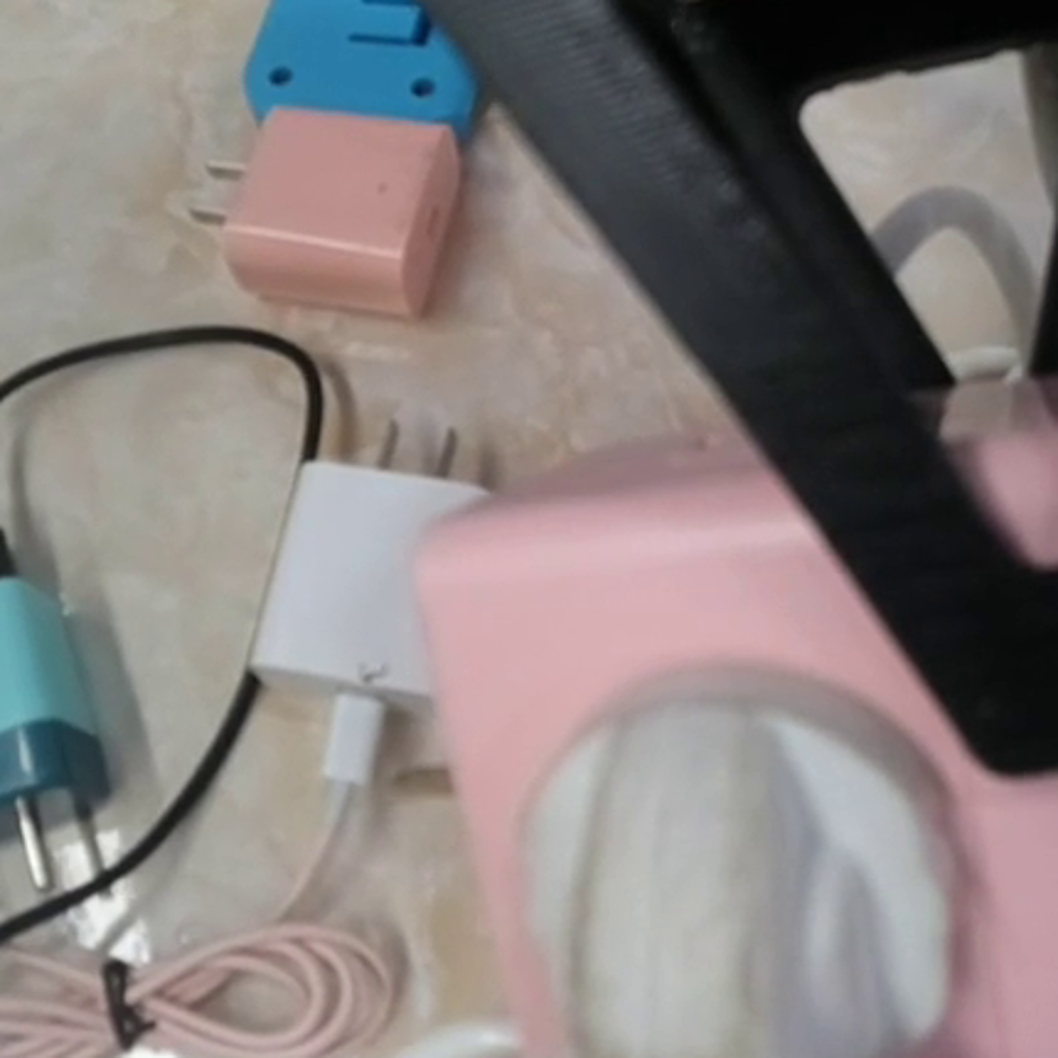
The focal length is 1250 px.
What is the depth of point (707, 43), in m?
0.14
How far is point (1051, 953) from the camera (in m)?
0.09
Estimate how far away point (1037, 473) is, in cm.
8.8
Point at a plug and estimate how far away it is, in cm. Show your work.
Position in the image: (335, 222)
Endpoints: (234, 197), (449, 225)
Size in pixels = sqrt((449 - 234)^2 + (225 - 197)^2) = 217 px
Physical size ≈ 4.9 cm
Distance = focal length * physical size / size in pixels = 1250 * 4.9 / 217 = 28.2 cm
